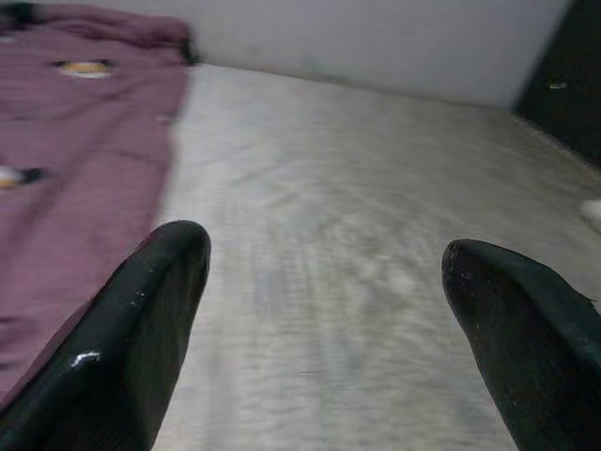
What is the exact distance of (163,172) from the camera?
2.150ft

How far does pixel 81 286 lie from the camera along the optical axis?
0.42 metres

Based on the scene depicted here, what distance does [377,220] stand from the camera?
69.1 centimetres

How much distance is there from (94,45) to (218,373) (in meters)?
0.96

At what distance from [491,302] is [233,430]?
35.1 cm

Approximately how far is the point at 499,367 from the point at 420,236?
622 millimetres

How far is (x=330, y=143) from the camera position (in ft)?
2.97

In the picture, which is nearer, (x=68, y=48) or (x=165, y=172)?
(x=165, y=172)

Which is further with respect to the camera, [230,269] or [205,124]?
[205,124]

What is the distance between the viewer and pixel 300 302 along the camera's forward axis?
1.656 ft

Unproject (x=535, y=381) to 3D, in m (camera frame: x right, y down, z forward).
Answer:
(0.040, 0.027, 0.066)

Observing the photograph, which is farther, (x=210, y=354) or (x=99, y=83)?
(x=99, y=83)

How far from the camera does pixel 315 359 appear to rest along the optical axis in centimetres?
44.0

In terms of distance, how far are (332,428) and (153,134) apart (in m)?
0.60

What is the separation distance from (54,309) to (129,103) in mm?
557

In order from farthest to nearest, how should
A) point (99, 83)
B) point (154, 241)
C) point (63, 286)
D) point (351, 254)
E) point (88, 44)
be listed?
point (88, 44)
point (99, 83)
point (351, 254)
point (63, 286)
point (154, 241)

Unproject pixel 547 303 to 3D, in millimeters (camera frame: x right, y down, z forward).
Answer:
(42, 13, 65)

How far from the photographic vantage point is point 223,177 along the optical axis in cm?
70.8

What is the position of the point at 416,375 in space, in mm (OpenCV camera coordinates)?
(134, 176, 449)

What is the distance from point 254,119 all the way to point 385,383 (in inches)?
27.04

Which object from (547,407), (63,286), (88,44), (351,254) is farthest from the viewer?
(88,44)

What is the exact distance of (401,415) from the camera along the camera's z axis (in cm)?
40.7

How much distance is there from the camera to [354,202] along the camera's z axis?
0.73m
